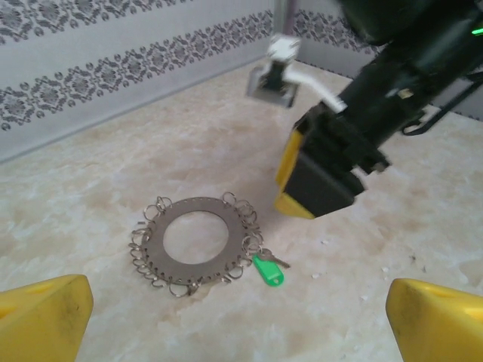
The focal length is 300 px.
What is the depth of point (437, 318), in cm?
7.2
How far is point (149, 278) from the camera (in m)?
0.344
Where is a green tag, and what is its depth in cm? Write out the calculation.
Location: (269, 269)
Edges: (261, 274), (276, 264)
Apparent size = √((276 − 261)² + (274 − 264)²) = 18 px
Physical size ≈ 2.2 cm
Depth = focal length × physical size ÷ apparent size = 300 × 2.2 ÷ 18 = 36.7 cm
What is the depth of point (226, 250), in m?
0.370
